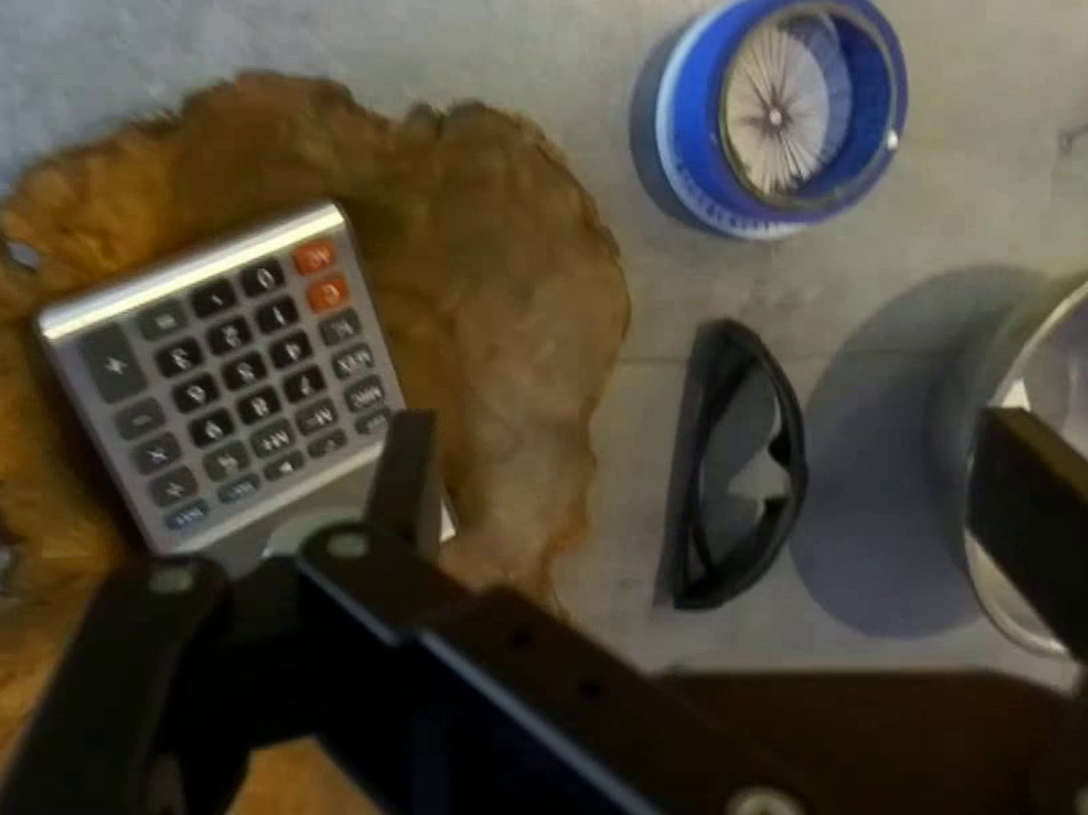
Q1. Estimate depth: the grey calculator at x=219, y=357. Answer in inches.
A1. 13.4 in

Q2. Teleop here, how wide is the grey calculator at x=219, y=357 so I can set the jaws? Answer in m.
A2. 0.107 m

